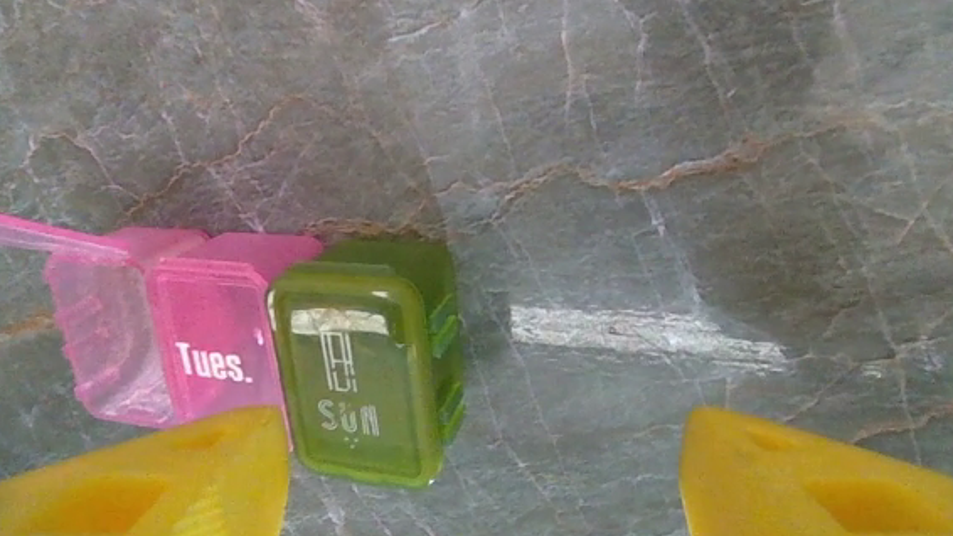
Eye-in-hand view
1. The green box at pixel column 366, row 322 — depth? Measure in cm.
Estimated at 10.9 cm.
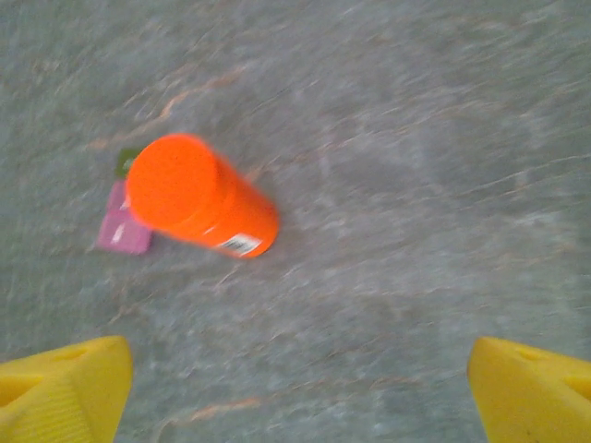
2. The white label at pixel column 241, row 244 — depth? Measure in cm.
Estimated at 23.2 cm.
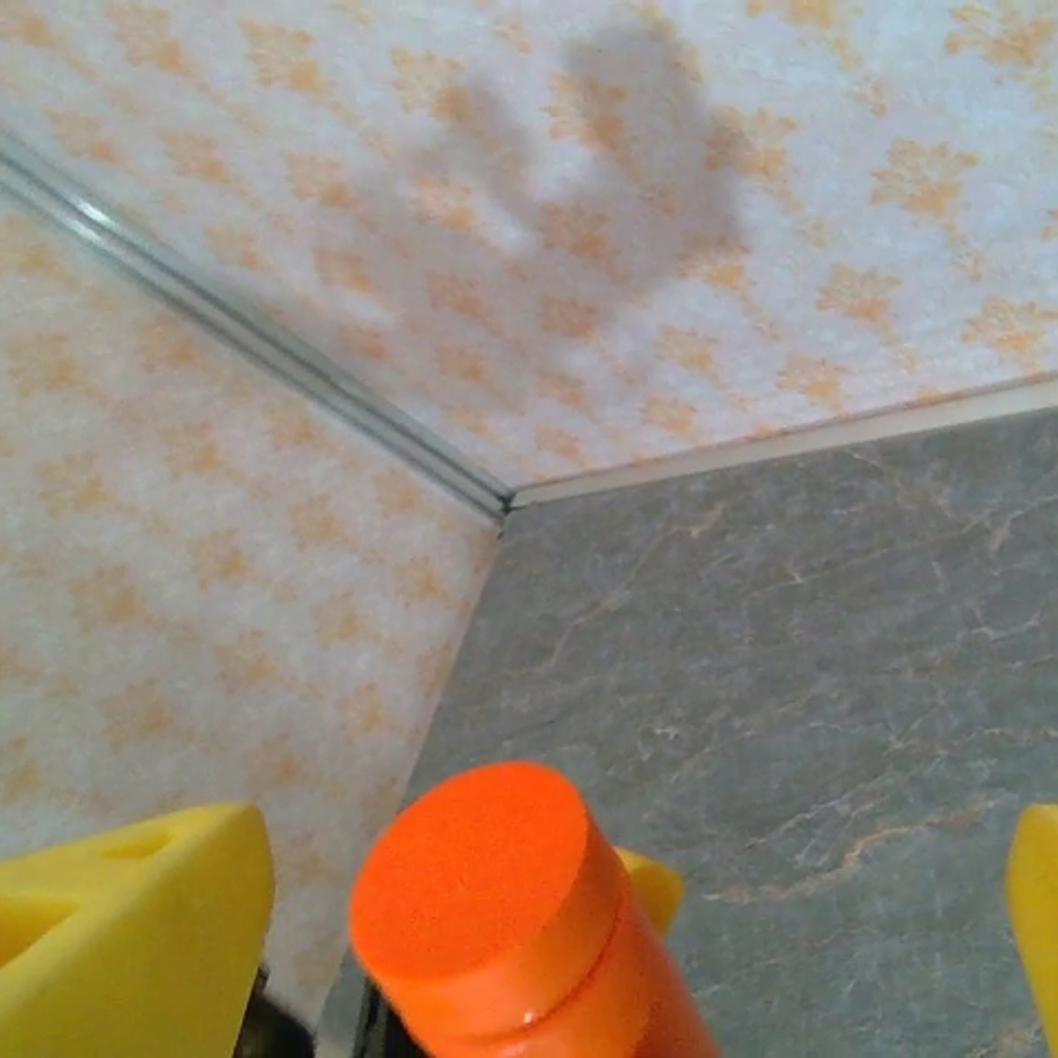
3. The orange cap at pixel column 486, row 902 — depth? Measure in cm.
Estimated at 15.9 cm.
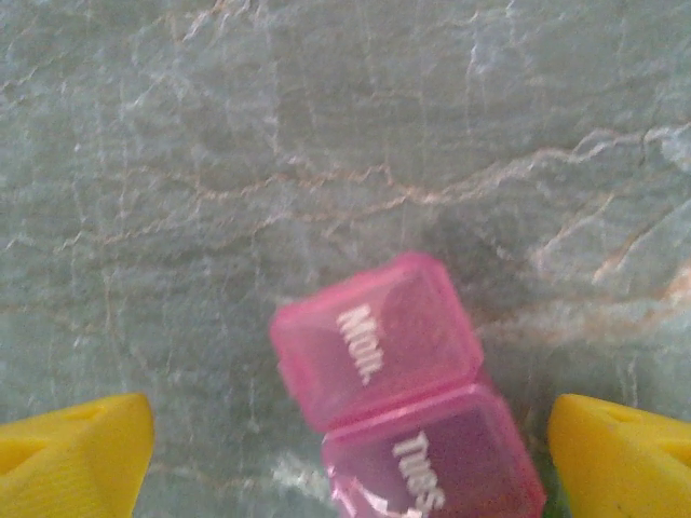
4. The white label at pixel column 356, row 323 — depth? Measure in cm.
Estimated at 8.7 cm.
